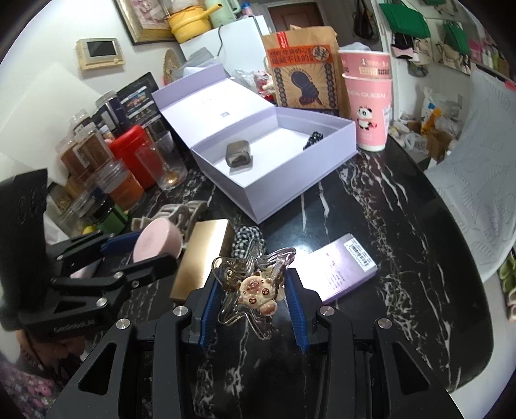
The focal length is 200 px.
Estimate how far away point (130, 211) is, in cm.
38.6
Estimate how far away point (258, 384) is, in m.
0.128
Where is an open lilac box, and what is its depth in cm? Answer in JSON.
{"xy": [280, 190], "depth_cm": 24.6}
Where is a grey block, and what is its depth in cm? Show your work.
Position in the image: (238, 155)
Edge pixels: (225, 156), (250, 152)
Span in the image = √((250 - 225)² + (156 - 152)²) = 25 px
True span ≈ 4.5 cm
Distance = focal length × true span / span in the image = 200 × 4.5 / 25 = 36.0 cm
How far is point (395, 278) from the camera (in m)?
0.152
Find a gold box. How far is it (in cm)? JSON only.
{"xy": [200, 258], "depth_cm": 19.4}
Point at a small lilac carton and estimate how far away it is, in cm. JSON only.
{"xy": [342, 274], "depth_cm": 16.1}
